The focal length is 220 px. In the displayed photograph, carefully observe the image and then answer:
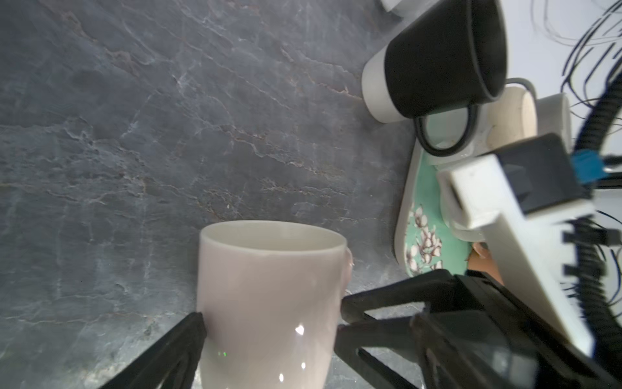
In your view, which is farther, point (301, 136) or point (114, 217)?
point (301, 136)

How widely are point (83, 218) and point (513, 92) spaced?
38.0 centimetres

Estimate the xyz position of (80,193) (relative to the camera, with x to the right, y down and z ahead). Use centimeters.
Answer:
(-11.8, -0.2, 11.2)

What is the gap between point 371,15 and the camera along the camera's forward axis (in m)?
0.24

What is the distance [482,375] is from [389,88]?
20.7 cm

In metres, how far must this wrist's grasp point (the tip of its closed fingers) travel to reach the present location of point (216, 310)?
0.04

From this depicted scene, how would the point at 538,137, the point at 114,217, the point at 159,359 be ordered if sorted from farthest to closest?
the point at 114,217, the point at 538,137, the point at 159,359

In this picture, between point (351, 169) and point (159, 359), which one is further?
point (351, 169)

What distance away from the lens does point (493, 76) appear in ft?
0.64

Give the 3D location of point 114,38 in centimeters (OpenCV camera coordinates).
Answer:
(-10.8, -8.3, 12.0)

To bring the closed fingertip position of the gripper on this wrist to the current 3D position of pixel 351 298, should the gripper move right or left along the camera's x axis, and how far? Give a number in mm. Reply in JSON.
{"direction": "right", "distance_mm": 32}

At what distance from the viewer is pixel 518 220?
0.10m

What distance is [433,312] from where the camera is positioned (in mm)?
147

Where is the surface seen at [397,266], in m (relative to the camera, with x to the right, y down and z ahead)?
(0.110, 0.080, 0.269)

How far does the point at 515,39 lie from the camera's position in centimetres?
39.4

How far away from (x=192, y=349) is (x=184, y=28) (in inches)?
6.68

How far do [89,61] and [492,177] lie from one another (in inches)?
8.25

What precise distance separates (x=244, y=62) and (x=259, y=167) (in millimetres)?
73

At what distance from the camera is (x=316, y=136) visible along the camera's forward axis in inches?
7.82

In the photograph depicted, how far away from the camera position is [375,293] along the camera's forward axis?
0.511ft

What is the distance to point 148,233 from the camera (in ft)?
0.42

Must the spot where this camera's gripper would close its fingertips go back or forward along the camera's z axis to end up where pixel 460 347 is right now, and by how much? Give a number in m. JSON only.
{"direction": "back", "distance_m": 0.024}

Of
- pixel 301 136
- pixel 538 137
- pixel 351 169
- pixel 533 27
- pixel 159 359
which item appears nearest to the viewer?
pixel 159 359

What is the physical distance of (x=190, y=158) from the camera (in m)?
0.14

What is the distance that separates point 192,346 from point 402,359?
0.28m

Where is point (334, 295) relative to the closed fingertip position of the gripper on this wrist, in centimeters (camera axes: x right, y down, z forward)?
(1.3, -0.7, 1.1)

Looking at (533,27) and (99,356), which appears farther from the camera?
(533,27)
